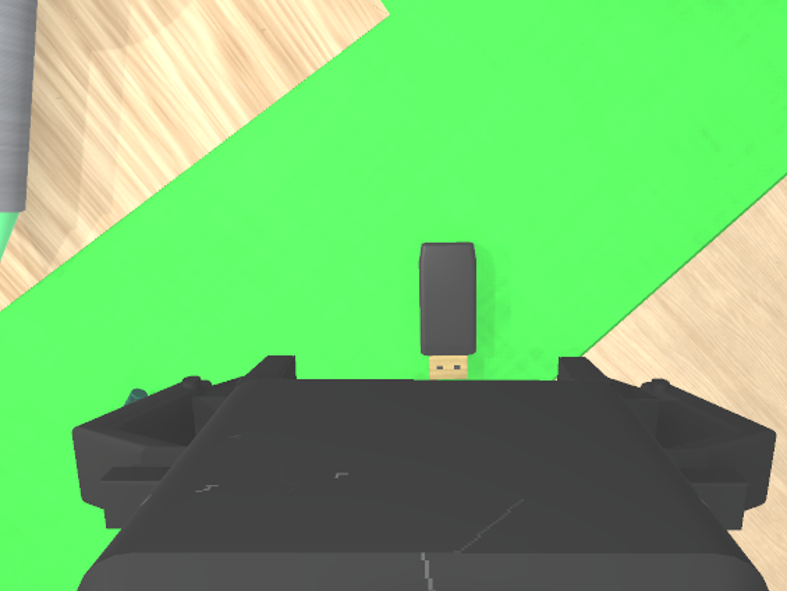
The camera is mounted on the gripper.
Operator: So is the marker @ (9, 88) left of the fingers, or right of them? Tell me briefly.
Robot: From what I can see, left.
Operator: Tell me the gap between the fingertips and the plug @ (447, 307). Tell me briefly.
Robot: Around 30 millimeters, I'd say.
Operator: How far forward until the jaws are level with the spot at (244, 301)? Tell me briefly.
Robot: Approximately 30 millimeters.
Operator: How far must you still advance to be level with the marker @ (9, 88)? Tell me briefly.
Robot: 15 millimeters in the pointing direction.
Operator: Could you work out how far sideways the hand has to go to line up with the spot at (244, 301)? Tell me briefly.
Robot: 65 millimeters left or so.
